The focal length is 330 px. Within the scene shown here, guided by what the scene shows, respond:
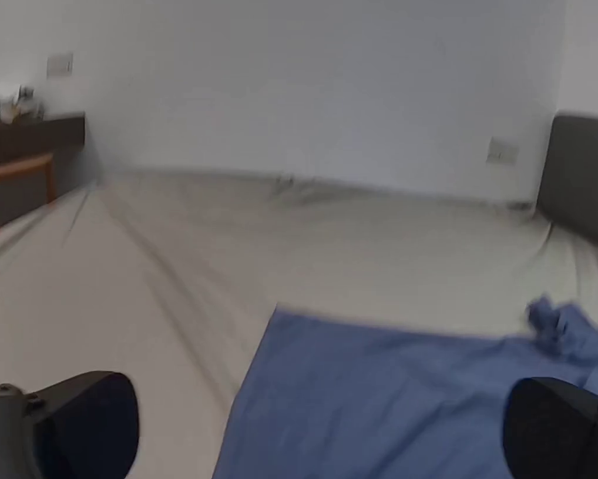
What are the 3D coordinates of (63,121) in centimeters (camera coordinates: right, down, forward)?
(-106.7, -49.8, 120.1)

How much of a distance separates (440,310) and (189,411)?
472 millimetres

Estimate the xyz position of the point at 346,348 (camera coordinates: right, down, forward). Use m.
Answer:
(0.070, 0.166, 0.486)

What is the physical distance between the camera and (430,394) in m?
0.399

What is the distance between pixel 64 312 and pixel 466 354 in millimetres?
658

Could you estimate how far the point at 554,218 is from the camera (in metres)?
1.287

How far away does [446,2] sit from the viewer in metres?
1.133

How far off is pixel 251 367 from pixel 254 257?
0.340 meters

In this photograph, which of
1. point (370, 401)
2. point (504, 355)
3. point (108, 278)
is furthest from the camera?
point (108, 278)

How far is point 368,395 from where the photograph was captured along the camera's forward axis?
0.400 meters

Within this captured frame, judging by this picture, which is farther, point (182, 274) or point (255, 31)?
point (255, 31)

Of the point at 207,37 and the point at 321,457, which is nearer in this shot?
the point at 321,457

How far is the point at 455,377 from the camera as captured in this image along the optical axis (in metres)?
0.425

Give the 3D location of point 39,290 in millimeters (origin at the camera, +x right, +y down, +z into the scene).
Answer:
(-489, 104, 510)

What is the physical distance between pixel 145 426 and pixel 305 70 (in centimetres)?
134.4

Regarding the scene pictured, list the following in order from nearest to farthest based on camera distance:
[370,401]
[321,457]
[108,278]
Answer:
[321,457] < [370,401] < [108,278]

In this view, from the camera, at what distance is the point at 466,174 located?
143.2 cm

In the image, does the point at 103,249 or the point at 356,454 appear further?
the point at 103,249

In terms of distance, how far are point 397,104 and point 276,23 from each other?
2.062ft

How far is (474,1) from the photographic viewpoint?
111.7cm

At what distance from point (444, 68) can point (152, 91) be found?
1.314 meters

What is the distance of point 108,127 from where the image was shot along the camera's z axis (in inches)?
54.03

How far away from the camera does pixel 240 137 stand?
54.76 inches
